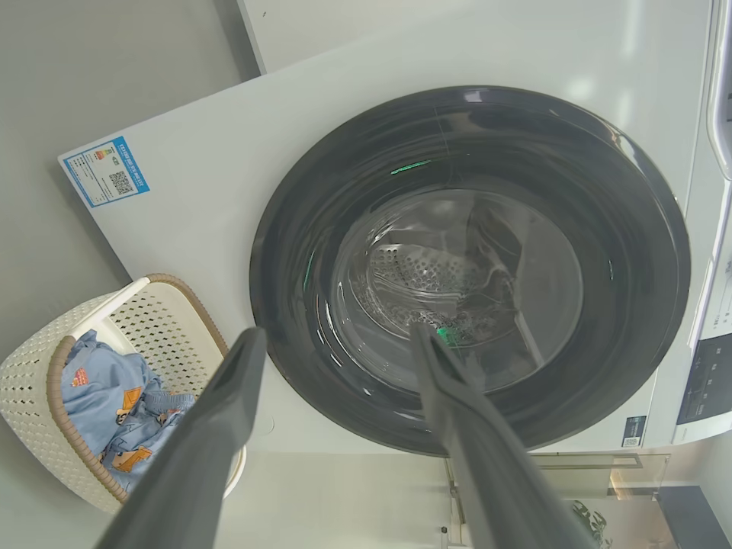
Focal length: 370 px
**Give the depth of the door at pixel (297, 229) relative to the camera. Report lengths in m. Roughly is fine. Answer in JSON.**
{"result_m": 0.41}

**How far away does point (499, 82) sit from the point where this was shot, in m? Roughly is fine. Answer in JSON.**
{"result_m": 0.34}

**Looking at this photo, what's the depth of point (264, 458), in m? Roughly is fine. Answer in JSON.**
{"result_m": 0.80}

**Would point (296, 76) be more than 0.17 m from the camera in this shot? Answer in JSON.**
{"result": true}

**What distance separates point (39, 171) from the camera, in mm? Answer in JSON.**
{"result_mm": 428}

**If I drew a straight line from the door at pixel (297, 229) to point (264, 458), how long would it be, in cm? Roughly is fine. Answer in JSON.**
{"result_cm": 62}

